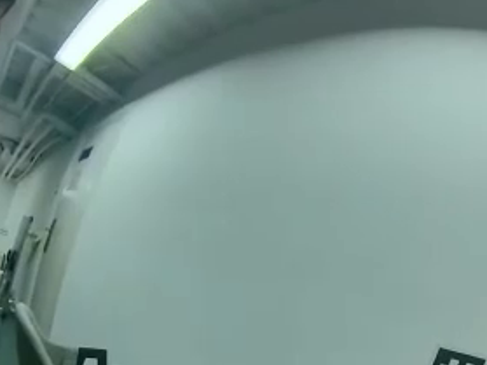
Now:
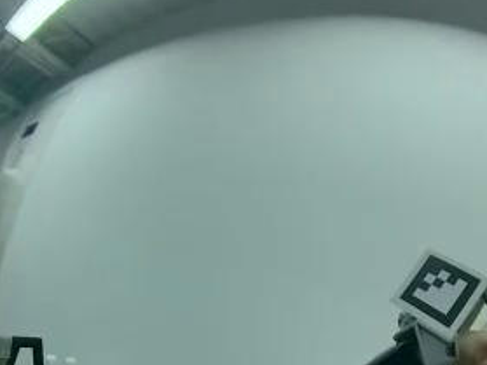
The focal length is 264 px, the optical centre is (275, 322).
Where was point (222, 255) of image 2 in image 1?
[283, 271]
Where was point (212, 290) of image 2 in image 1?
[273, 306]
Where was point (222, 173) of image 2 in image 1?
[279, 191]
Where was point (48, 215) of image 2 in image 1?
[108, 234]
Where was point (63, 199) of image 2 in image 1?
[123, 219]
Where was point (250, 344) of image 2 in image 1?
[312, 359]
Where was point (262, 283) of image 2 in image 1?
[323, 299]
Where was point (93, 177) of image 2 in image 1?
[151, 197]
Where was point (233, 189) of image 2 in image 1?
[290, 206]
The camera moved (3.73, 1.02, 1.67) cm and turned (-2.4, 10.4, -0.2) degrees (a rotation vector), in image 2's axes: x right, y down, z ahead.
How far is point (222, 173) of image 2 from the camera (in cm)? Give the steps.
Match in image 1: (279, 191)
Lens distortion: too large to triangulate
Depth by eye ≈ 78.5 cm
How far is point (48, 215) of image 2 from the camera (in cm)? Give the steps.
Match in image 1: (108, 234)
Lens distortion: too large to triangulate
Depth by eye ≈ 114.5 cm
